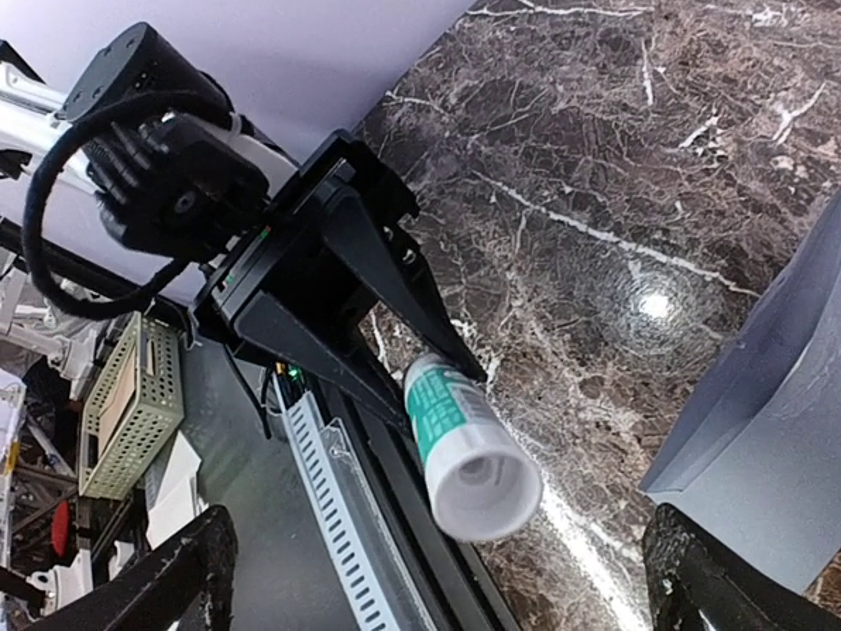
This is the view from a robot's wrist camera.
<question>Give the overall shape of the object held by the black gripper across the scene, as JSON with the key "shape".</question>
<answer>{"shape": "cylinder"}</answer>
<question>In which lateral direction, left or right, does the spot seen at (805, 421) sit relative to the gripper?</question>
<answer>Right.</answer>
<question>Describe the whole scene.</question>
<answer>A black robotic gripper on an arm holds a white container with a green label near a dark, marble-patterned surface. A grey object with a folded-looking edge sits at the right, and the dark fingers of another gripper show at the bottom corners. On the left, a pale green perforated basket sits among assorted clutter.</answer>
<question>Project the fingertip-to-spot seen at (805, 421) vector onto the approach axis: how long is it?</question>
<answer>3.5 inches.</answer>
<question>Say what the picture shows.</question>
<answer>A black robotic gripper is holding a small white container with a green label beside a dark, veined, marble-patterned surface.</answer>
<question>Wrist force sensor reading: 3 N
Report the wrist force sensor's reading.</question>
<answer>3 N</answer>
